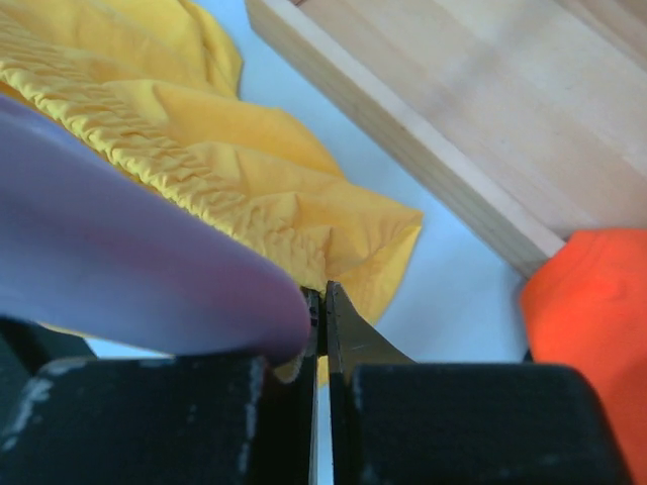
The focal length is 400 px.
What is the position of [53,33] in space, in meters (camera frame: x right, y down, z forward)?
(-0.203, -0.156, 0.288)

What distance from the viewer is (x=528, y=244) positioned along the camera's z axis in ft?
0.883

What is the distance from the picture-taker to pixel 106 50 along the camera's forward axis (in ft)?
0.974

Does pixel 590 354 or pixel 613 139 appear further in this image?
pixel 613 139

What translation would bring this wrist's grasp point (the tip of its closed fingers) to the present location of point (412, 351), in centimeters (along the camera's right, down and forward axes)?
(6.5, 6.3, 14.6)

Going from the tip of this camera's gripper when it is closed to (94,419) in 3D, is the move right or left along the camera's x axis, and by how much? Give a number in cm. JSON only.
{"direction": "left", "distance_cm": 1.8}

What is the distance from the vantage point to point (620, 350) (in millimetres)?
241

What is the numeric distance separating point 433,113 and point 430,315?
0.553ft

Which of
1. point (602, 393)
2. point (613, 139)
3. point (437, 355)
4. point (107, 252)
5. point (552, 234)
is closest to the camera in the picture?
point (107, 252)

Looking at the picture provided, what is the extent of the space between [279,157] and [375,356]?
0.221 metres

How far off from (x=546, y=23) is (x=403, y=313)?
0.293 meters

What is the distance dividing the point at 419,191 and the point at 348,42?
5.79 inches

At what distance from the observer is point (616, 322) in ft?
0.809

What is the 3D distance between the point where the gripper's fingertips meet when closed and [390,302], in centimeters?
14.5

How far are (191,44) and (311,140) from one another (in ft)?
0.441

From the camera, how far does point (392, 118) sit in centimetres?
28.3

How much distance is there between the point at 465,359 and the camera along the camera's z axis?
0.968 feet

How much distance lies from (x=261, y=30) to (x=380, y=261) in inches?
8.85

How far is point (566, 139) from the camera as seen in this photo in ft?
1.084

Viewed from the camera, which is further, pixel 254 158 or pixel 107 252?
pixel 254 158

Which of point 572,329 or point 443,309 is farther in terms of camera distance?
point 443,309

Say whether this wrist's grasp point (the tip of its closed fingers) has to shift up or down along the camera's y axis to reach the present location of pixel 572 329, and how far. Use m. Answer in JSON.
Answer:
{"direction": "down", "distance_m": 0.038}

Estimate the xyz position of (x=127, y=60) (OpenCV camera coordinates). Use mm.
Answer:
(-152, -141, 298)

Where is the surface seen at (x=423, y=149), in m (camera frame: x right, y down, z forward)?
(0.068, -0.068, 0.281)

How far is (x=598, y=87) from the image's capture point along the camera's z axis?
341 millimetres

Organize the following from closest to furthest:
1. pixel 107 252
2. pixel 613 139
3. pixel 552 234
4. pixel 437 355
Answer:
pixel 107 252 < pixel 552 234 < pixel 437 355 < pixel 613 139

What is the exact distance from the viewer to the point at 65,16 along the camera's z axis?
0.295 meters
